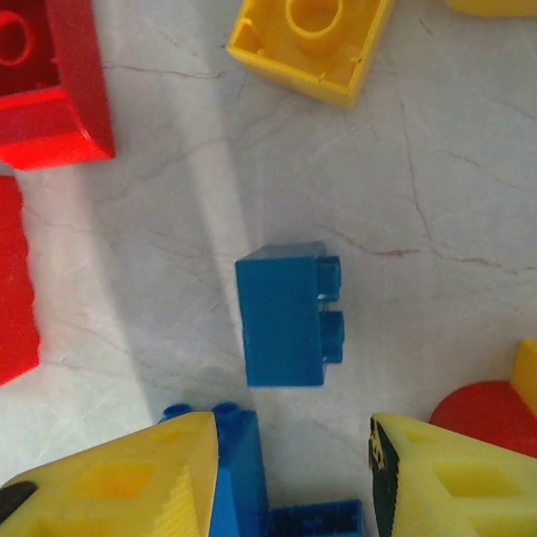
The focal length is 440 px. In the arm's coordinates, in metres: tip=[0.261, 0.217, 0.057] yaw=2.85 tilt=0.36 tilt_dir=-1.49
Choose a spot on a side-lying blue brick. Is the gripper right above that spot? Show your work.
Side-lying blue brick: at (289, 316)
Spot straight below the gripper: (312, 363)
Error right in the picture ~ -0.003 m
Error up in the picture ~ 0.023 m
Picture right, in the arm's axes = (cos(yaw), sin(yaw)) = (cos(2.85), sin(2.85)) = (-0.958, 0.287)
Picture up, in the arm's axes = (-sin(yaw), cos(yaw)) = (-0.287, -0.958)
Move = error right * picture right + error up * picture up = -0.003 * (-0.958, 0.287) + 0.023 * (-0.287, -0.958) = (-0.004, -0.023) m
New position = tip + move = (0.261, 0.217) + (-0.004, -0.023) = (0.257, 0.194) m
Length of the move = sqrt((-0.004)**2 + (-0.023)**2) = 0.023 m
Lined up (within 0.02 m)? 0.023 >= 0.02, so no
